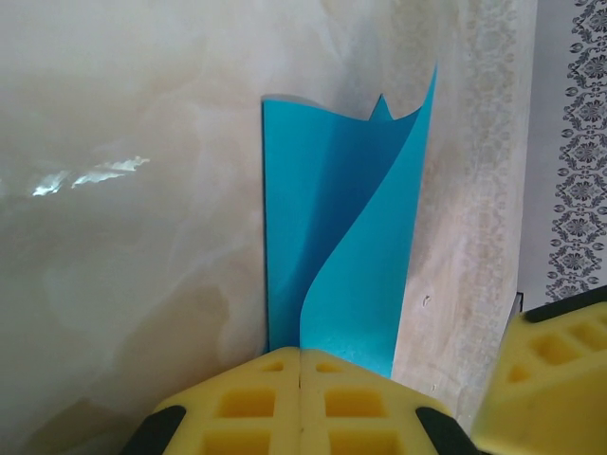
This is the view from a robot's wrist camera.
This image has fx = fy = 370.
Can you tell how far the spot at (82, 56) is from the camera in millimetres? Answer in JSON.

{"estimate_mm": 54}

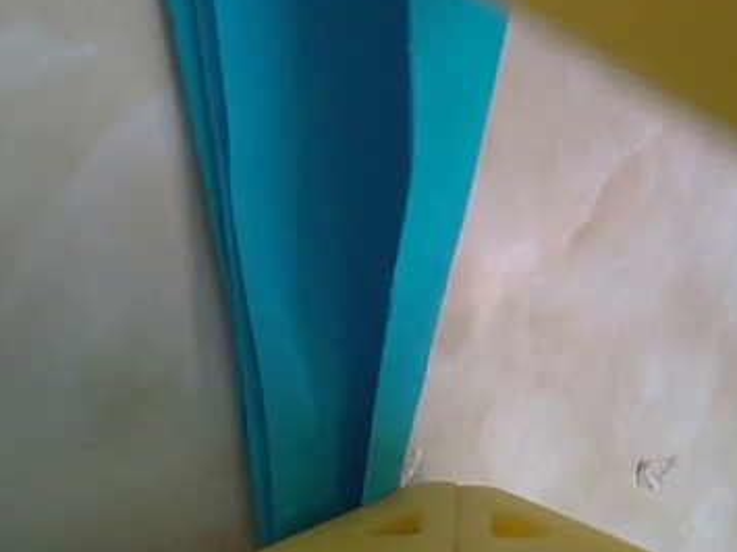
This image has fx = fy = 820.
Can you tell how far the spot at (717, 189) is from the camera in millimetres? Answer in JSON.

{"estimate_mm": 139}

